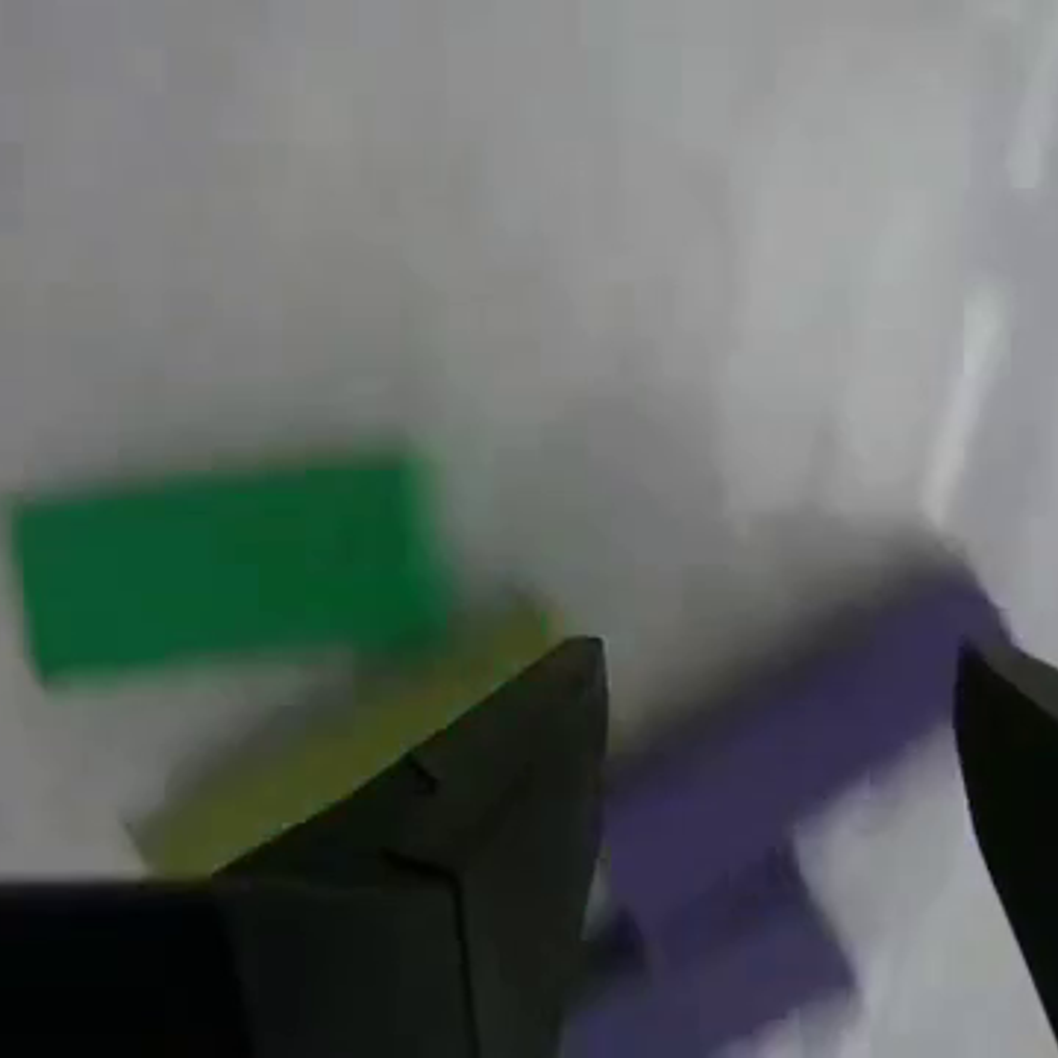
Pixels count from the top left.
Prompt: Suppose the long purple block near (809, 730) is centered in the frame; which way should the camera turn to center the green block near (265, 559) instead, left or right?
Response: left

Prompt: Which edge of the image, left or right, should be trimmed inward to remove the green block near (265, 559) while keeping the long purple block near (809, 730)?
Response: left

